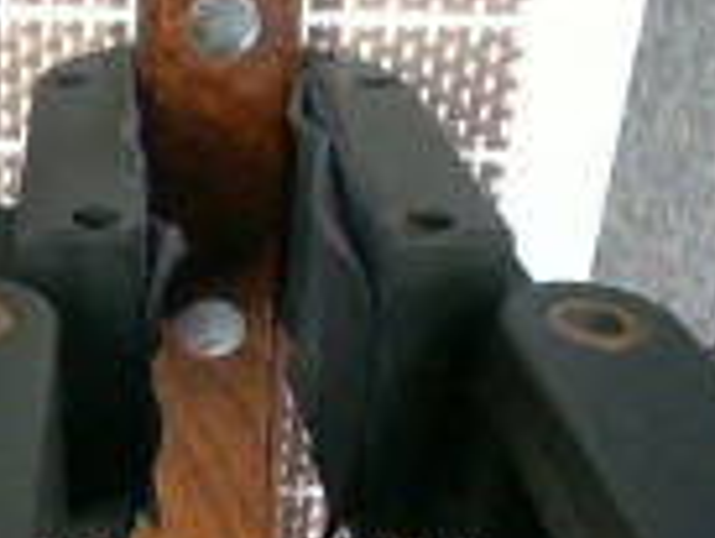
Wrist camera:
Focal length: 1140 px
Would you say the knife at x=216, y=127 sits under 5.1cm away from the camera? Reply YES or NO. NO
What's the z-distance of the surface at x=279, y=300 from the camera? approximately 10.1cm
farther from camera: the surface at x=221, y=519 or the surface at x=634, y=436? the surface at x=221, y=519
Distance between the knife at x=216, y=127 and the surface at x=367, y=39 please approximately 1.6cm
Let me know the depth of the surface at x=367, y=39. approximately 9.8cm
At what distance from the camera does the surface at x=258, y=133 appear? approximately 9.3cm
